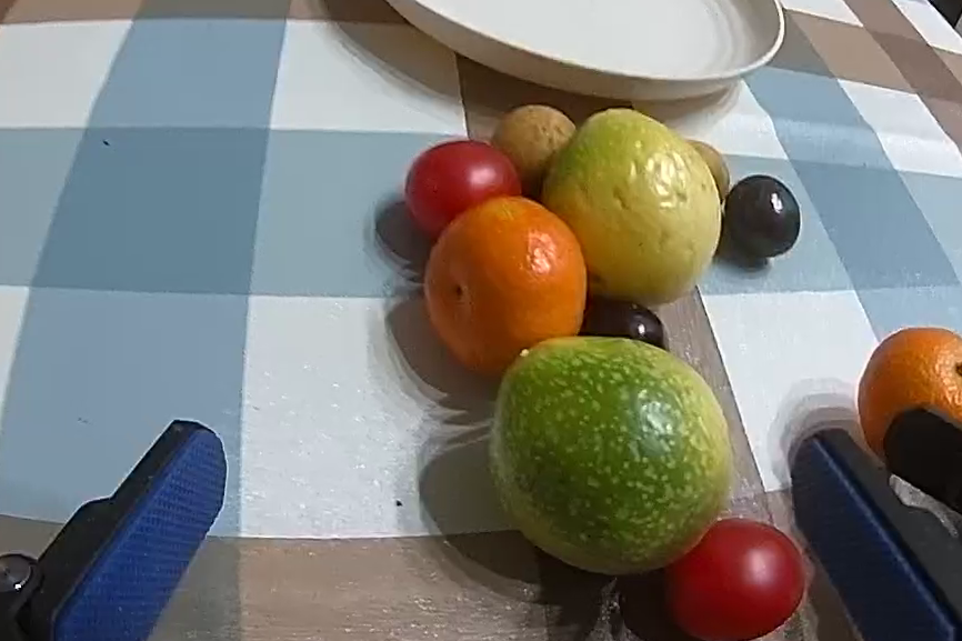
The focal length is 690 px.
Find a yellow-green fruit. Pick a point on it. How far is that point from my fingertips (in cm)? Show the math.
Where the fingertips would meet: at (505, 409), depth ≈ 13.1 cm
Yellow-green fruit: at (633, 203), depth ≈ 16.3 cm
Forward = object depth − fingertip depth = 16.3 − 13.1 = 3.2 cm
Right of the fingertips ≈ 3.1 cm
Down from the fingertips ≈ -4.1 cm
Total distance = √(forward² + right² + down²) = √(3.2² + 3.1² + (-4.1)²) = 6.1 cm
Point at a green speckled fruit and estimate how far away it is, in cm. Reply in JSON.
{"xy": [611, 453], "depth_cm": 11.6}
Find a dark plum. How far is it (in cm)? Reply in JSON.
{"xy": [761, 220], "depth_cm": 20.7}
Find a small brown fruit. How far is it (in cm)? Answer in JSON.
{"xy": [533, 137], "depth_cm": 19.8}
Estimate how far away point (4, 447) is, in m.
0.13
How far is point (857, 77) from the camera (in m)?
0.33
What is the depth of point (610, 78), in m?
0.22
